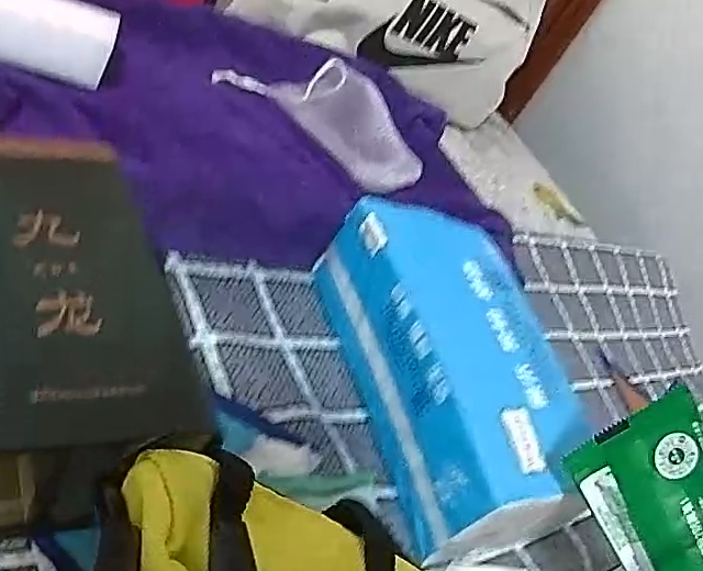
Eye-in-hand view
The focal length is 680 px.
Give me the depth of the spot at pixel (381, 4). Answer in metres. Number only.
0.499
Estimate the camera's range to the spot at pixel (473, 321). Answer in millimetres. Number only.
292
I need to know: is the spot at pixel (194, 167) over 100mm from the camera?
Yes
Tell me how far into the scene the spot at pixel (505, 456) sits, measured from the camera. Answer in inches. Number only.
9.8
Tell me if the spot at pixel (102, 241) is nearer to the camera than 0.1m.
No
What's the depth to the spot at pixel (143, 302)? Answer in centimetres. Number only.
19.0
